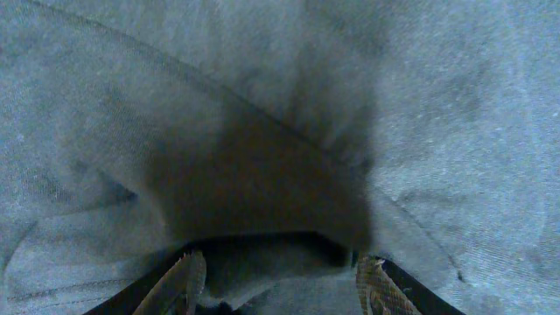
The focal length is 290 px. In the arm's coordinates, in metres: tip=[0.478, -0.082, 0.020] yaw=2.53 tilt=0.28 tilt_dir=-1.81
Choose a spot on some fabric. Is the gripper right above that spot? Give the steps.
Fabric: at (289, 114)
Where the gripper would land: (282, 241)
Offset right in the image ≈ 0.002 m
Offset up in the image ≈ 0.046 m
Image right, in the arm's axes = (cos(yaw), sin(yaw)) = (cos(2.53), sin(2.53)) = (-0.819, 0.574)
Image up, in the arm's axes = (-sin(yaw), cos(yaw)) = (-0.574, -0.819)
Move = offset right · image right + offset up · image up = 0.002 · (-0.819, 0.574) + 0.046 · (-0.574, -0.819) = (-0.028, -0.037) m
Target = tip + move = (0.478, -0.082) + (-0.028, -0.037) = (0.450, -0.119) m
Distance to move = √((-0.028)² + (-0.037)²) = 0.046 m
Lined up (within 0.02 m)? 0.046 ≥ 0.02, so no
